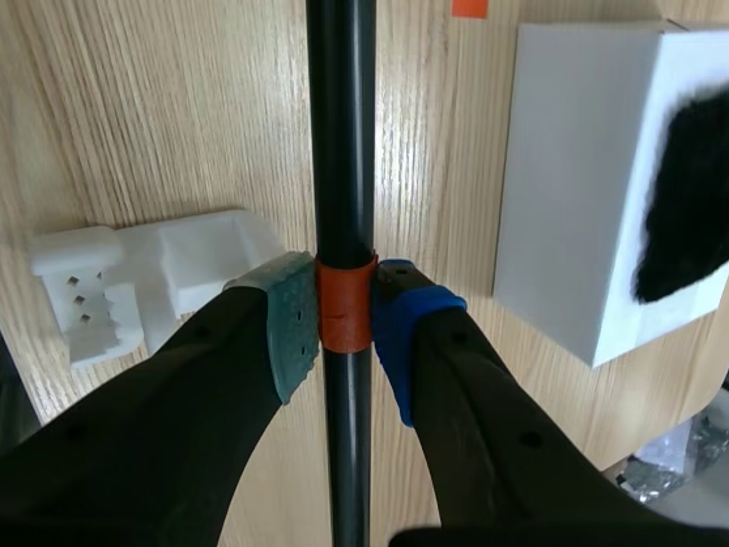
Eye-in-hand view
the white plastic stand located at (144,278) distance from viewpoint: 0.179 m
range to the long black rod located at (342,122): 0.097 m
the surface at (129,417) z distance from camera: 0.066 m
